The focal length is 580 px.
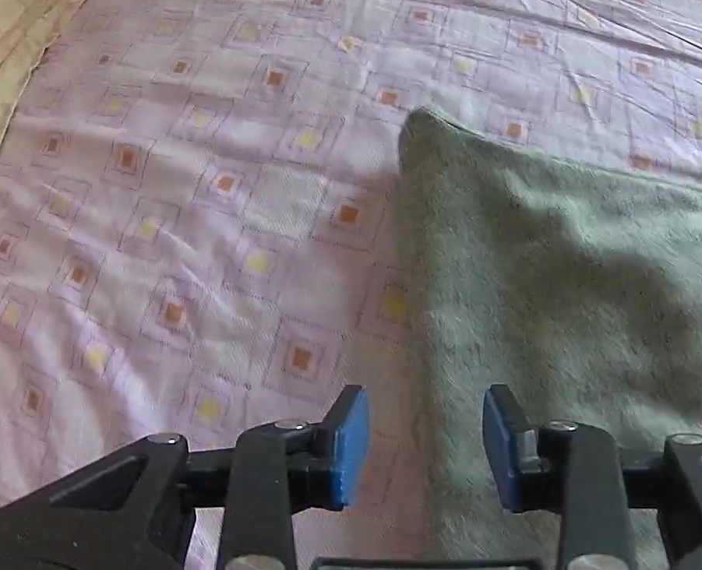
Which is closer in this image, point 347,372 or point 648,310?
point 648,310

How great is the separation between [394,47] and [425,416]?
25.3cm

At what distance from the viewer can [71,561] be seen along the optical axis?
2.44 inches

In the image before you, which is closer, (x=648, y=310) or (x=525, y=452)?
(x=525, y=452)

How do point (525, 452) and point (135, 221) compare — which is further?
point (135, 221)

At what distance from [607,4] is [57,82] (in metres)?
0.450

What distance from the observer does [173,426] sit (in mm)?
302

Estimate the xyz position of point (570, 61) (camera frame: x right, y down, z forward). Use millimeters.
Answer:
(148, -154, 361)

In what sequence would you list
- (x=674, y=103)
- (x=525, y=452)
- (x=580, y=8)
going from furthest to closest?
(x=580, y=8)
(x=674, y=103)
(x=525, y=452)

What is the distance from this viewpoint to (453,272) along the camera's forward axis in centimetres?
28.5

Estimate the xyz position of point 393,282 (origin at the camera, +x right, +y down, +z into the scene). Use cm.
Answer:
(2.3, -0.1, 31.5)

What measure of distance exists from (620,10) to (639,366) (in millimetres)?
289

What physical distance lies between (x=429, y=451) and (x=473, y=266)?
93 mm

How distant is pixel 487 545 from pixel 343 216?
7.63 inches

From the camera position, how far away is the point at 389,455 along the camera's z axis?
0.924ft

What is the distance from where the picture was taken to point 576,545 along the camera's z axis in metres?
0.065

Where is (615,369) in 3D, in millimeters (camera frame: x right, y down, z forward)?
(122, 40, 252)

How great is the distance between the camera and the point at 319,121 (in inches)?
14.28

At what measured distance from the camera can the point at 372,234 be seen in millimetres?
328

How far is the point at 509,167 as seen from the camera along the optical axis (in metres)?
0.292

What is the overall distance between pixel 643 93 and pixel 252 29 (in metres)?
0.286

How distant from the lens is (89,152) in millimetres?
387

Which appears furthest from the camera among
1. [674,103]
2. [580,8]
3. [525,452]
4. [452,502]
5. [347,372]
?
[580,8]
